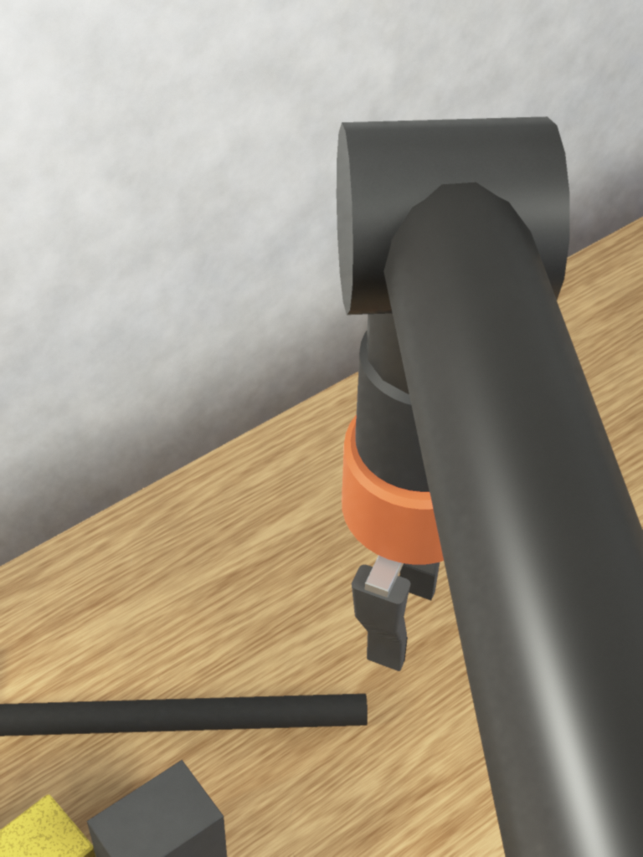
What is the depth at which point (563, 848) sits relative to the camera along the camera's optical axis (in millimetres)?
270

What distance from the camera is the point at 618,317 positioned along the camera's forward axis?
54.33 inches

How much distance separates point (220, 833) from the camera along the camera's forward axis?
94.4cm

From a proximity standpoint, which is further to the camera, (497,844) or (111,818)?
(497,844)

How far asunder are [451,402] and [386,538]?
22.2 centimetres

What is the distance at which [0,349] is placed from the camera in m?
1.296

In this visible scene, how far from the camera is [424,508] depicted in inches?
22.56

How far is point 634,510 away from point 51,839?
73.4 cm

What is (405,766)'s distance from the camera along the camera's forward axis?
3.452 feet

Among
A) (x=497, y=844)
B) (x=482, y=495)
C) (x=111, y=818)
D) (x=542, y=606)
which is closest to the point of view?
(x=542, y=606)

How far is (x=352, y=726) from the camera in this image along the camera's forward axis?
1.065 m

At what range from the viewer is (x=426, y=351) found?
40.6 centimetres

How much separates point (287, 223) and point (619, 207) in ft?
2.030

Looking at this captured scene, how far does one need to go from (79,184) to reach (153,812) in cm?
57.7

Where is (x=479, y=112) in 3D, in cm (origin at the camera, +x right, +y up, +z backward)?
(17.8, 35.6, -152.8)

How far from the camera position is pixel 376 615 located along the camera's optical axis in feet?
2.032

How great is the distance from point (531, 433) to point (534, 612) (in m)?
0.061

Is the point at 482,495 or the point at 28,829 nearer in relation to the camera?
the point at 482,495

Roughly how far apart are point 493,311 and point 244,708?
708mm

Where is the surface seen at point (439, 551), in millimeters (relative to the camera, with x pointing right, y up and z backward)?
(52, -55, -599)

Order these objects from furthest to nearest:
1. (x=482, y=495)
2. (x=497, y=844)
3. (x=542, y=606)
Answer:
(x=497, y=844) > (x=482, y=495) > (x=542, y=606)

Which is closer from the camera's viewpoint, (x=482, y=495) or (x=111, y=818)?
(x=482, y=495)

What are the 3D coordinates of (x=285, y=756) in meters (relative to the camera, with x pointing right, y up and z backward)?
(-0.028, -0.255, -1.056)
